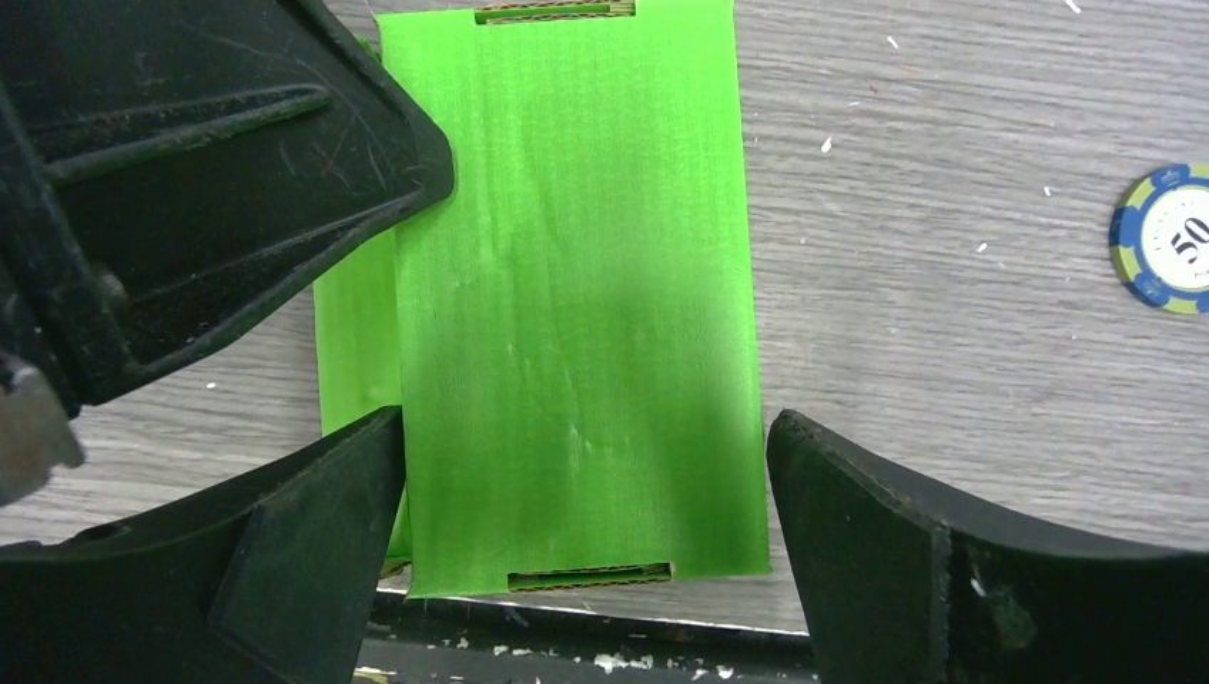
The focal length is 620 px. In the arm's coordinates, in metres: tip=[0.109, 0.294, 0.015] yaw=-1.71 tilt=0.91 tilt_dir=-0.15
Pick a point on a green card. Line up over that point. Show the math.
Green card: pixel (543, 314)
Going straight down, the gripper lands at: (584, 424)
Error right in the image ≈ -0.009 m
Error up in the image ≈ 0.025 m
Image right, in the arm's axes = (cos(yaw), sin(yaw)) = (cos(-1.71), sin(-1.71)) = (-0.139, -0.990)
Image up, in the arm's axes = (-sin(yaw), cos(yaw)) = (0.990, -0.139)
Move = error right * image right + error up * image up = -0.009 * (-0.139, -0.990) + 0.025 * (0.990, -0.139) = (0.026, 0.005) m
Target = tip + move = (0.109, 0.294) + (0.026, 0.005) = (0.135, 0.299) m
Length of the move = sqrt(0.026^2 + 0.005^2) = 0.026 m
Lined up already (within 0.02 m)? 0.026 >= 0.02, so no
